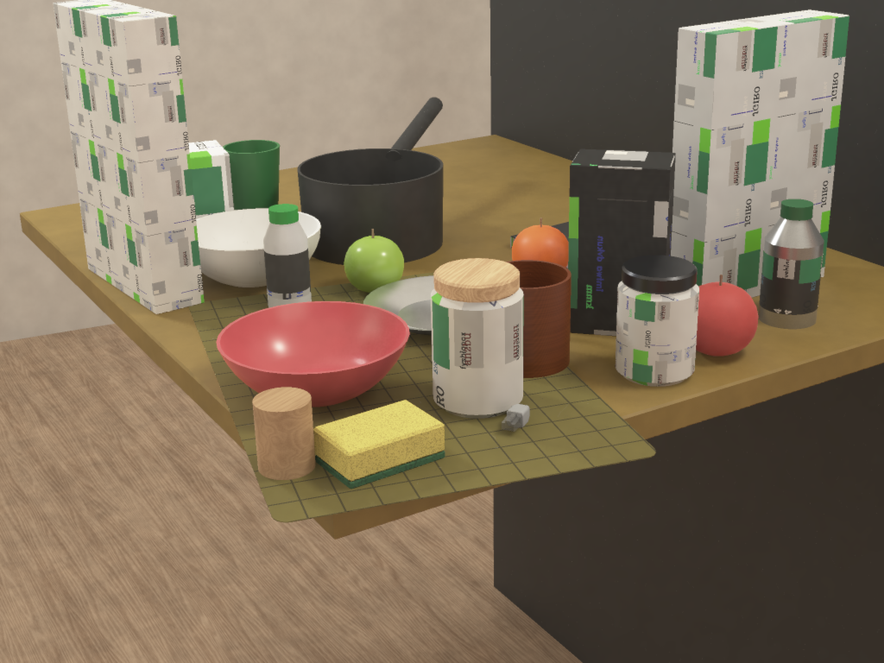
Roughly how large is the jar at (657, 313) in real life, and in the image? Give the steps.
True size ~ 11.6 cm
Opposite edges: (655, 386), (659, 255)
Size in pixels = sqrt((659 - 655)**2 + (386 - 255)**2) = 131 px
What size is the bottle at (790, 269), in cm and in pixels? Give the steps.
True size ~ 12.6 cm
Opposite edges: (786, 328), (797, 198)
Size in pixels = sqrt((797 - 786)**2 + (328 - 198)**2) = 130 px
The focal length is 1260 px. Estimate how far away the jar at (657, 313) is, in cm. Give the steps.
Depth = focal length * true size / size in pixels = 1260 * 11.6 / 131 = 111.6 cm
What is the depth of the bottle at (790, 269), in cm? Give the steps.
Depth = focal length * true size / size in pixels = 1260 * 12.6 / 130 = 122.1 cm
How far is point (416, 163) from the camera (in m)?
1.535
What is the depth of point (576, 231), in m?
1.194
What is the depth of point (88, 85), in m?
1.302
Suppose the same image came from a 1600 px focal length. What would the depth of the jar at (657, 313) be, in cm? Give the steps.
Depth = focal length * true size / size in pixels = 1600 * 11.6 / 131 = 141.7 cm
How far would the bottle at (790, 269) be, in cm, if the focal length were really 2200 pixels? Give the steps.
Depth = focal length * true size / size in pixels = 2200 * 12.6 / 130 = 213.2 cm
